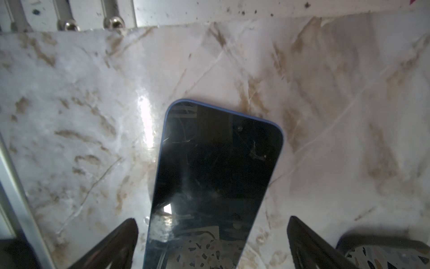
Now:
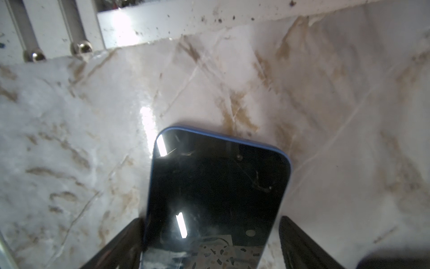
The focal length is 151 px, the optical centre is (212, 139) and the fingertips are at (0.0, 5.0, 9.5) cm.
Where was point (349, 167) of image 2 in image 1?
[341, 153]
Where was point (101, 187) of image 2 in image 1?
[124, 153]
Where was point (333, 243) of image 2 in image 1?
[320, 220]
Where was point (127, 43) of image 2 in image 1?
[159, 23]
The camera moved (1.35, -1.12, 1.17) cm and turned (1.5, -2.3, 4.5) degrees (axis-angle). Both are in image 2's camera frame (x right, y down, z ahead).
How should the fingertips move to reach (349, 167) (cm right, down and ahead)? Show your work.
Same point in image 1: (341, 153)
Lens distortion: small
With the camera's turn undone = (341, 153) rotated by (-1.5, 2.3, -4.5) degrees = (353, 147)
Parallax in y = 147 - 167 = -20 px
Pixels from centre = 147 - 139 = 8 px
Depth = (focal length * move down - pixels from centre * move ahead) / parallax = (151 * (-1.12) - 8 * 1.17) / (-20) = (-169.12 - 9.36) / (-20) = -178.48 / (-20) = 8.9 cm
Right of the camera ≈ 8.1 cm
Down from the camera ≈ 1.5 cm
Offset = (right, down, depth) - fingertips = (8.1, 1.5, 8.9) - (0.0, 5.0, 9.5) = (8.1, -3.5, -0.6) cm
Between the fingers? no
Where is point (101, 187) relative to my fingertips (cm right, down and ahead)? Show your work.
Same point in image 1: (124, 153)
Lens distortion: small
With the camera's turn undone = (124, 153) rotated by (-1.5, 2.3, -4.5) degrees = (133, 163)
Parallax in x = 133 - 101 = 32 px
Pixels from centre = 133 - 212 = -79 px
Depth = (focal length * move right - pixels from centre * move ahead) / parallax = (151 * 1.35 - (-79) * 1.17) / 32 = (203.85 - (-92.43)) / 32 = 296.28 / 32 = 9.3 cm
Right of the camera ≈ -6.8 cm
Down from the camera ≈ 2.7 cm
Offset = (right, down, depth) - fingertips = (-6.8, 2.7, 9.3) - (0.0, 5.0, 9.5) = (-6.8, -2.3, -0.2) cm
Between the fingers? no
